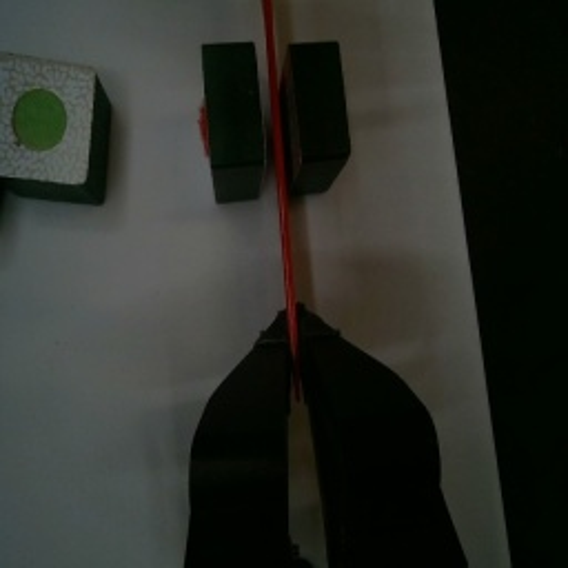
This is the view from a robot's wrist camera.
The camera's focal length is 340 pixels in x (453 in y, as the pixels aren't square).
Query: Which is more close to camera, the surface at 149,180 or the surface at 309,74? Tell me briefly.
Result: Going with the surface at 309,74.
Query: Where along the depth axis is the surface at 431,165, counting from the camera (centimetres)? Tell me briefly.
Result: 15.9 cm or so.
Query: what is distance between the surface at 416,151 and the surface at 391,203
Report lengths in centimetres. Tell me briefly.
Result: 2.2 cm or so.
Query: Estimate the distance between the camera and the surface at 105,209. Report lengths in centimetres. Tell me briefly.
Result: Depth: 14.6 cm.
